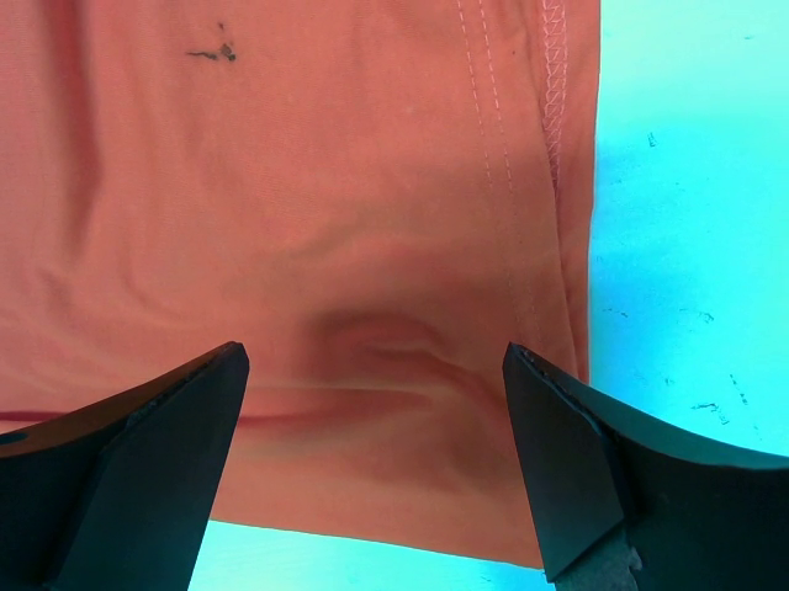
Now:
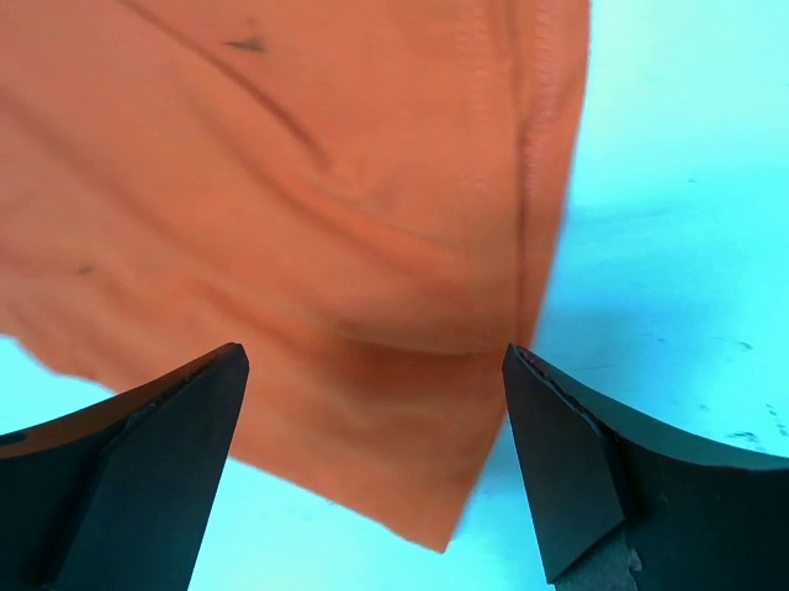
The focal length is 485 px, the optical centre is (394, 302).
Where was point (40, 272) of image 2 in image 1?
out of view
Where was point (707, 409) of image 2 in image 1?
[670, 382]
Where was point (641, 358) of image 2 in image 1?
[604, 334]
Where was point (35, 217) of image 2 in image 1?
out of view
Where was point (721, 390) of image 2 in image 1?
[685, 363]
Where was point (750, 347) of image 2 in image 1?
[712, 319]
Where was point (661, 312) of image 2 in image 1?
[624, 285]
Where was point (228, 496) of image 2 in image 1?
hidden
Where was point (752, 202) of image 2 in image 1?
[716, 166]
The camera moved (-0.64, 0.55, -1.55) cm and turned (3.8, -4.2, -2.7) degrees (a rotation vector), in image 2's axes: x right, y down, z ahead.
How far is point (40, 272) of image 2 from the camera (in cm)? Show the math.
In image 1: out of view, so can't triangulate
Estimated depth ≈ 23.1 cm
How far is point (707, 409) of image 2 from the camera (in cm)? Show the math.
In image 1: (670, 382)
Lens distortion: small
With the camera's turn undone = (670, 382) rotated by (-3.8, 4.2, 2.7) degrees = (719, 435)
Parallax in y = 435 − 409 = 26 px
Pixels from centre = 435 − 302 = 133 px
Depth = (focal length × move down − pixels from centre × move ahead) / parallax = (485 × 0.55 − 133 × (-1.55)) / 26 = (266.75 − (-206.15)) / 26 = 472.9 / 26 = 18.2 cm
